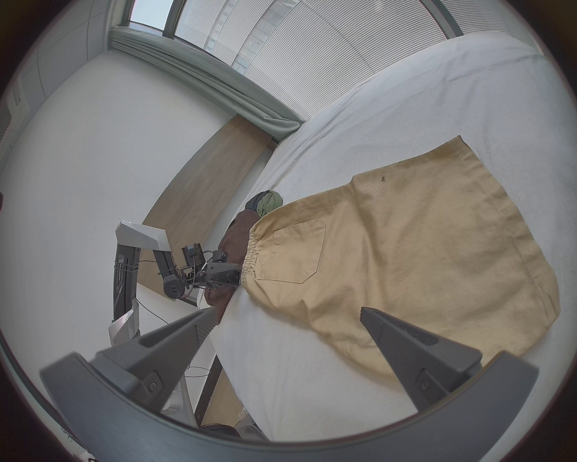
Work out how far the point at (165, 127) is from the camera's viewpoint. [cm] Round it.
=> I'd say 83 centimeters.
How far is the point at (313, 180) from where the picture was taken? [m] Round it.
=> About 0.42 meters from the camera.
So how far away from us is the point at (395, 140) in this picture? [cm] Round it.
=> It's roughly 24 centimeters from the lens.
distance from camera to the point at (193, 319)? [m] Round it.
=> Roughly 0.07 meters.
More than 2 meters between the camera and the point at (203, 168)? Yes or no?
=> No
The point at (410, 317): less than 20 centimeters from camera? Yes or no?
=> Yes
